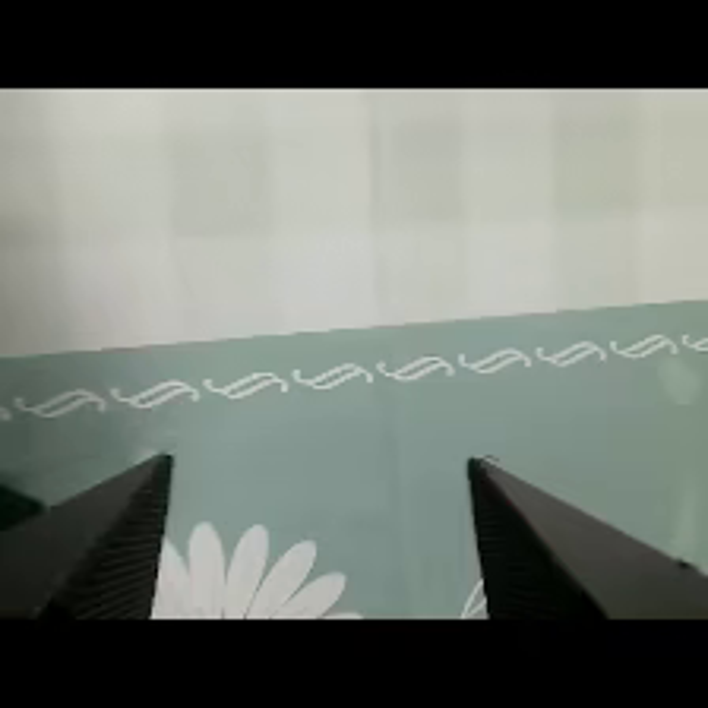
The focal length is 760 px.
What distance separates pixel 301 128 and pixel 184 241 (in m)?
0.061

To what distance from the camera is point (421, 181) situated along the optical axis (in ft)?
0.969

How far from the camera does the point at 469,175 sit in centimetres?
29.9

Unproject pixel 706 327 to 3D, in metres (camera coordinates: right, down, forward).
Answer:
(0.163, -0.017, 0.329)

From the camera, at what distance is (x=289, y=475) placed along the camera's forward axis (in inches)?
11.80

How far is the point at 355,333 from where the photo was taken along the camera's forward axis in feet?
0.977

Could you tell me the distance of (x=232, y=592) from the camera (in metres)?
0.301

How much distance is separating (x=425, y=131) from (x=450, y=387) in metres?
0.101

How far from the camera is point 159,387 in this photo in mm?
285

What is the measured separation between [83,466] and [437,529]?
144 millimetres

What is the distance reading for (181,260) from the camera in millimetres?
280

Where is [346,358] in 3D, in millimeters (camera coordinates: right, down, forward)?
(6, -3, 298)

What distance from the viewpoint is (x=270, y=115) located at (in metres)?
0.281

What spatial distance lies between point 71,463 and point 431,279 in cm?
15.5

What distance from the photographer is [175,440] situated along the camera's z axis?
0.948 ft

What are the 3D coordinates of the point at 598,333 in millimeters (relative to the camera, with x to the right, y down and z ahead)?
(113, -14, 319)

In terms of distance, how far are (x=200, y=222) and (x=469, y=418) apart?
13.3 cm

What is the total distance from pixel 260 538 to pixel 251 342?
78mm
